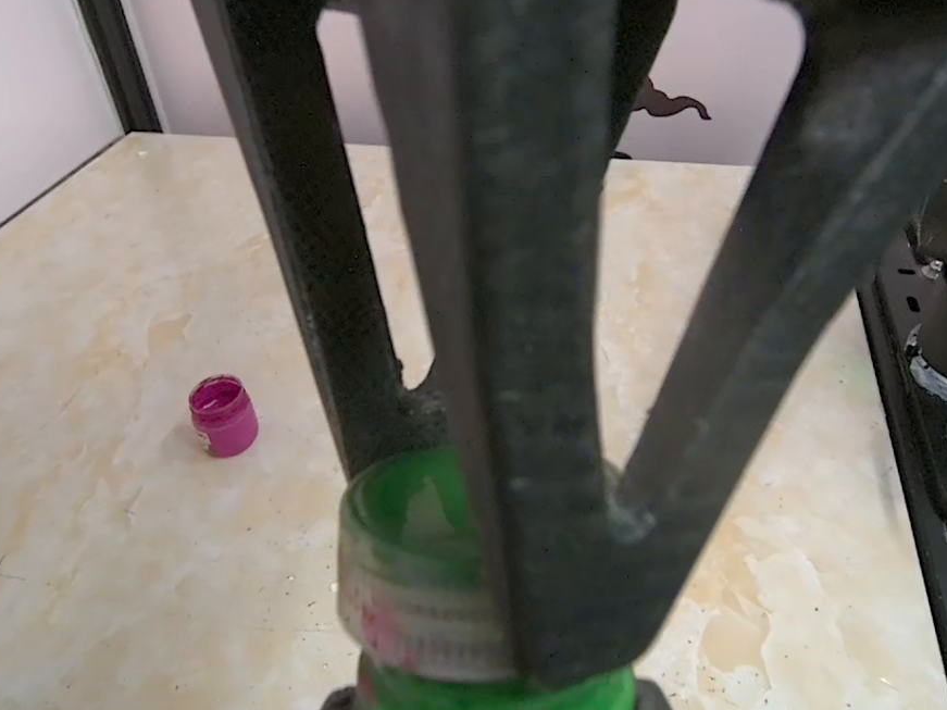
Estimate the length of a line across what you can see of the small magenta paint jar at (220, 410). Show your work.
Real size: about 4.5 cm
Opposite edges: (210, 377), (235, 455)
Size in the image = sqrt((235 - 210)^2 + (455 - 377)^2) = 82 px
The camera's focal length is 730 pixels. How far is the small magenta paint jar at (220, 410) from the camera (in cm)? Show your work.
Depth = focal length * real size / size in the image = 730 * 4.5 / 82 = 40.1 cm
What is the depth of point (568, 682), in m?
0.069
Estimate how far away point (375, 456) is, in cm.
9.4
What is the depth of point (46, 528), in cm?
39.1
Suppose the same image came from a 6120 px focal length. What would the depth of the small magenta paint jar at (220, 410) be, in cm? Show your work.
Depth = focal length * real size / size in the image = 6120 * 4.5 / 82 = 335.9 cm
